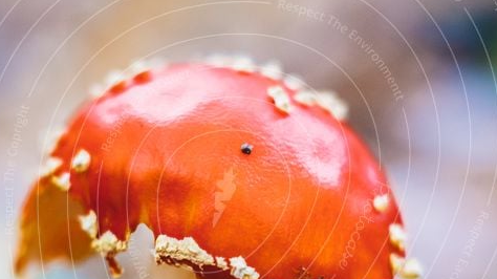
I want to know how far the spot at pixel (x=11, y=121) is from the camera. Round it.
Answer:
24 cm
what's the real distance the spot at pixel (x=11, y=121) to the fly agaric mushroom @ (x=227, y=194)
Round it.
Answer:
5 cm
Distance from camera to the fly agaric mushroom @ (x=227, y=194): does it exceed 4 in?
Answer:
yes
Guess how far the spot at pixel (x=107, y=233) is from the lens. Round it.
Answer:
23 cm
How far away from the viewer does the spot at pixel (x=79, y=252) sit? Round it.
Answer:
24 cm
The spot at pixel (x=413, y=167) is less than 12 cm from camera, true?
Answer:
no
